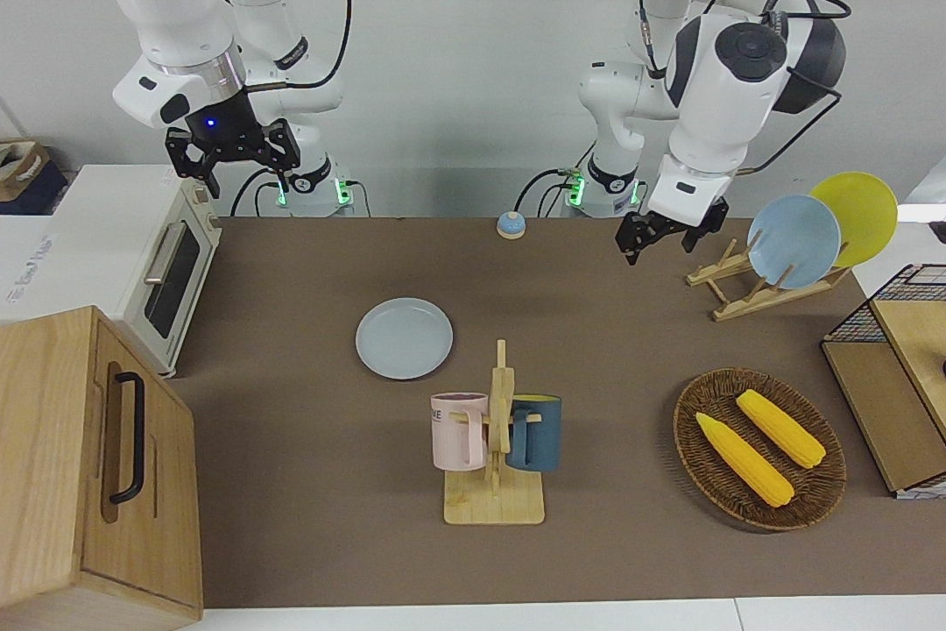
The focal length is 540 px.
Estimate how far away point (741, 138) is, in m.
0.571
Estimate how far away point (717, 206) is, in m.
0.737
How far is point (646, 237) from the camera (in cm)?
75.7
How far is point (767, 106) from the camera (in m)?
0.545
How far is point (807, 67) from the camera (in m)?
0.579
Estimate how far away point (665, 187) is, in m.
0.630
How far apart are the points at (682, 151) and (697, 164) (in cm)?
2.3
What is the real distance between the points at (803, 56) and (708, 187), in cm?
16.0
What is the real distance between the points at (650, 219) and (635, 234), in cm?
2.7
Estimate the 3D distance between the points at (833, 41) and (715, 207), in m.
0.228
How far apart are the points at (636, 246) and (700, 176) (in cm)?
16.2
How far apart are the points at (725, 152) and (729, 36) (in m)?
0.117
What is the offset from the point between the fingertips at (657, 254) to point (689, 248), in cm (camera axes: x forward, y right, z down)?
-1.0, 4.6, -0.8
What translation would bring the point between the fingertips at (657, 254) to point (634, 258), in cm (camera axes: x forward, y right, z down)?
-2.7, -4.3, 1.0
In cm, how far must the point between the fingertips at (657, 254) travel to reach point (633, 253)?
5.8
